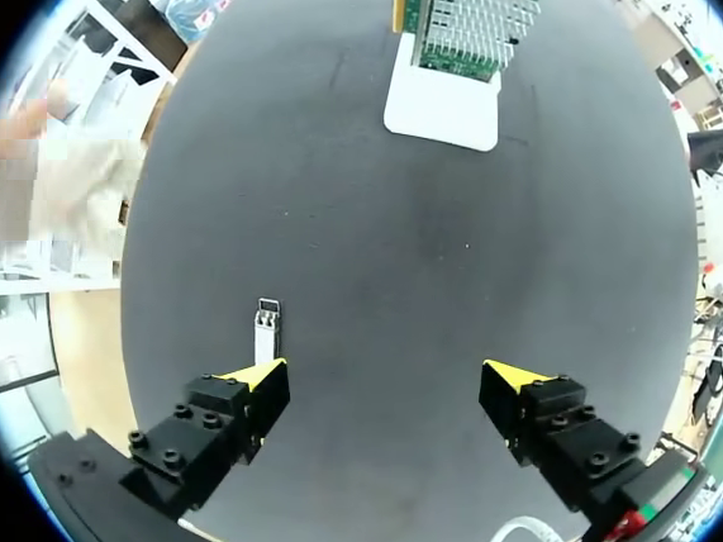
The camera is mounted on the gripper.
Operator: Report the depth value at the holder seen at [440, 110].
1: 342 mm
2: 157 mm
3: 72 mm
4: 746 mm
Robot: 2
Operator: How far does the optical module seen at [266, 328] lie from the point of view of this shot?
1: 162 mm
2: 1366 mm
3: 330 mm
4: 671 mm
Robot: 1
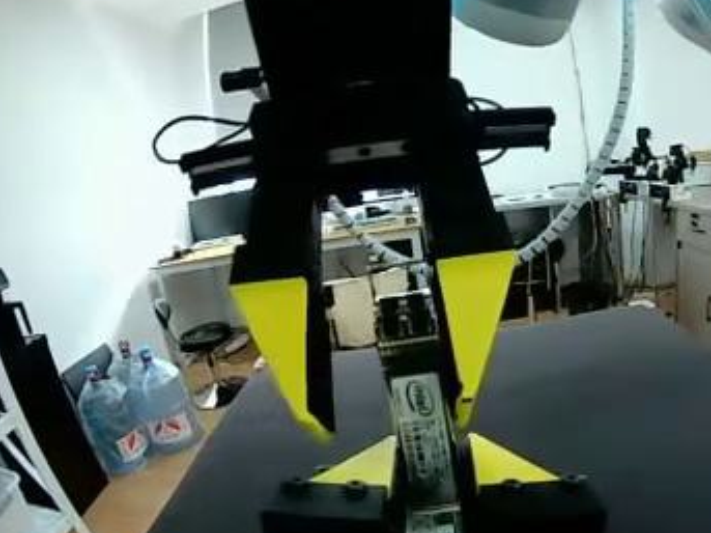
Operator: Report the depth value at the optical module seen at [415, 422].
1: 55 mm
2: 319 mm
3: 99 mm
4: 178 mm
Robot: 3
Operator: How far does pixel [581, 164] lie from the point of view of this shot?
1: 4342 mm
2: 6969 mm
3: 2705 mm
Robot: 3
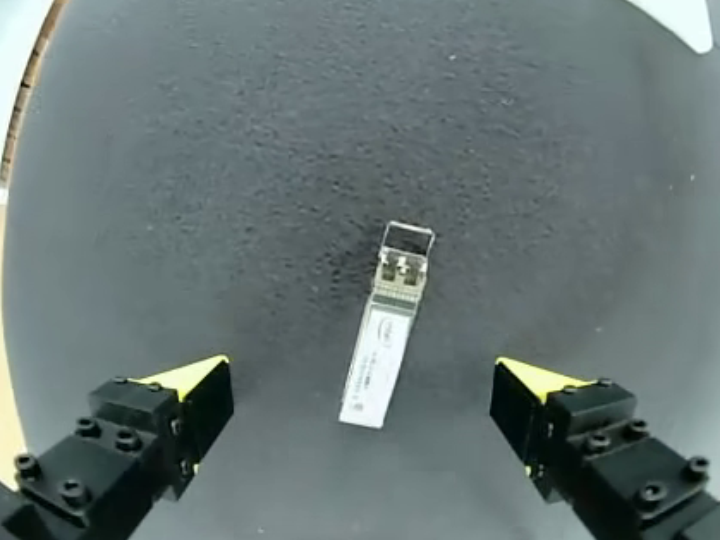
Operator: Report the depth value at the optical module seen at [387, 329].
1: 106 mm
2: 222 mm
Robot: 1
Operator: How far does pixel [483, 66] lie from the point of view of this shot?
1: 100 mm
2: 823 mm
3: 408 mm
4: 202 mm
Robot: 1
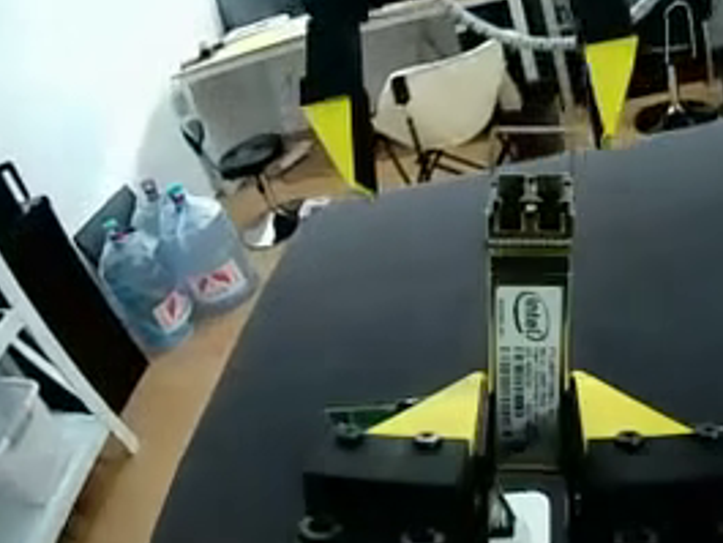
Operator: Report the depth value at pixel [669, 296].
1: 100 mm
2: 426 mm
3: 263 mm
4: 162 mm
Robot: 2
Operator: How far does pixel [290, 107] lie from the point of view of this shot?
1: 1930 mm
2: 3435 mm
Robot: 2
